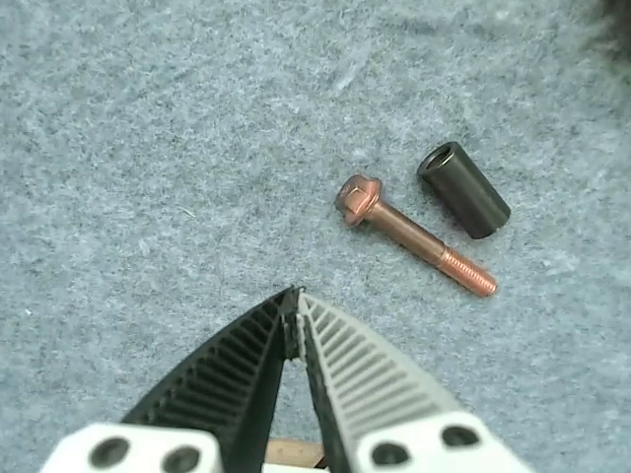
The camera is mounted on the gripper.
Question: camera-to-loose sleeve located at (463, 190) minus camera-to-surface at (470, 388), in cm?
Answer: -4.7

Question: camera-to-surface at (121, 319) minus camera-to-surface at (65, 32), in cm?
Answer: 3.9

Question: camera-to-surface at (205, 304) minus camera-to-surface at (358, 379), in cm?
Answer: 10.0

